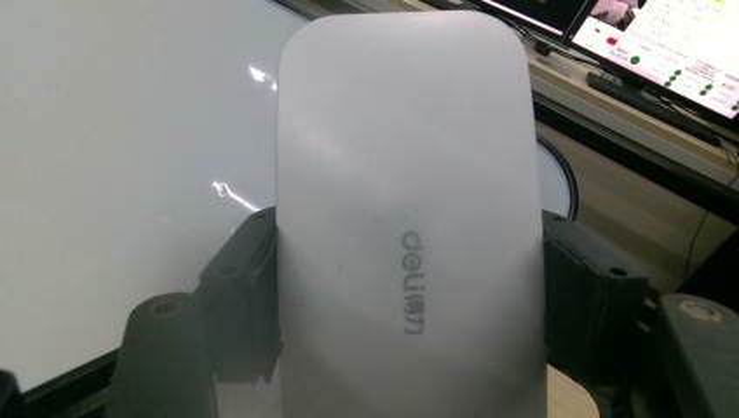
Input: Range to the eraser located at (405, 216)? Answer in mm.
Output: Around 83 millimeters.
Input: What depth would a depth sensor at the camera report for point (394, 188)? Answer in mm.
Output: About 83 millimeters from the camera.
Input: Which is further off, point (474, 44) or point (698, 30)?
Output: Point (698, 30) lies farther out.
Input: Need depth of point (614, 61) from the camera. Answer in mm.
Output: That's 1340 millimeters.
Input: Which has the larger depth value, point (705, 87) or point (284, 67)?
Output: point (705, 87)
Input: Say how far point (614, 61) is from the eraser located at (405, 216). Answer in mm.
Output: About 1615 millimeters apart.
